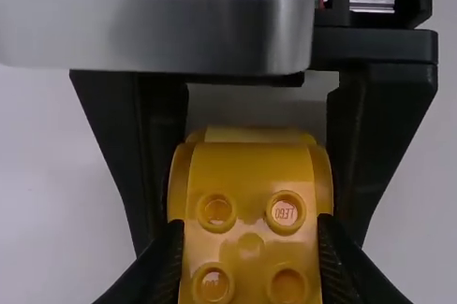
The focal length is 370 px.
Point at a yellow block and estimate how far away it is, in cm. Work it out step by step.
Location: (248, 199)
Edge pixels: (184, 227), (316, 227)
Span in the image = 316 - 184 = 132 px
Physical span ≈ 3.1 cm
Depth = focal length * physical span / span in the image = 370 * 3.1 / 132 = 8.7 cm
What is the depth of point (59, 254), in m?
0.135
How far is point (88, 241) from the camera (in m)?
0.138
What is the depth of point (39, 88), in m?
0.171
